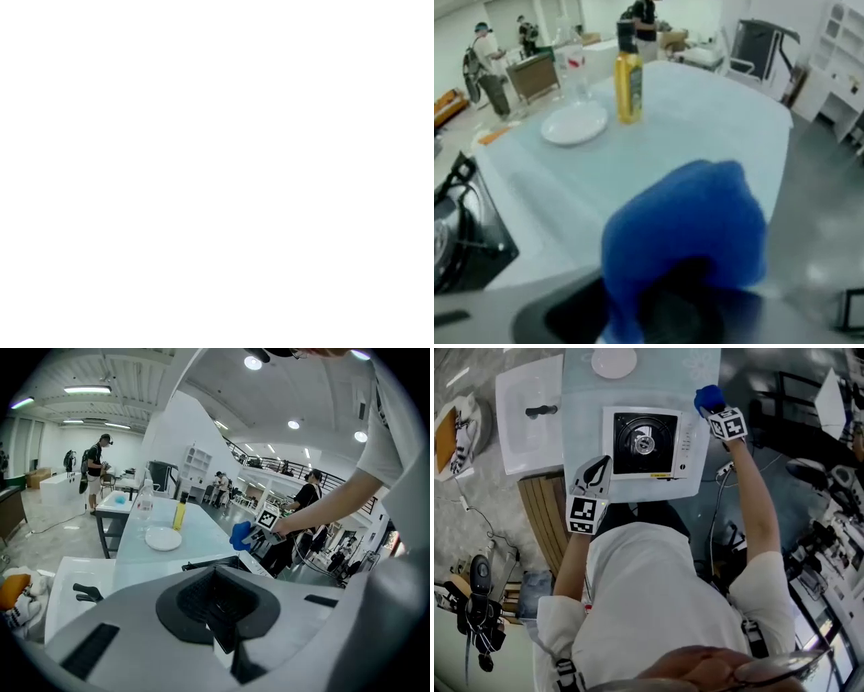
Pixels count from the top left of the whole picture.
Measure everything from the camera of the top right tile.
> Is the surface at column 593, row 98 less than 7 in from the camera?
No
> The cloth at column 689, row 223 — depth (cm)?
About 7.8 cm
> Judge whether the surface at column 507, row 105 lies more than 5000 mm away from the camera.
No
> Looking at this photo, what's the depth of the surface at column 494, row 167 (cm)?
About 26.1 cm
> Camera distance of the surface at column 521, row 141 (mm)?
About 311 mm
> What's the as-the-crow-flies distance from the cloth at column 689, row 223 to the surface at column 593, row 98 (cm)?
About 45.9 cm
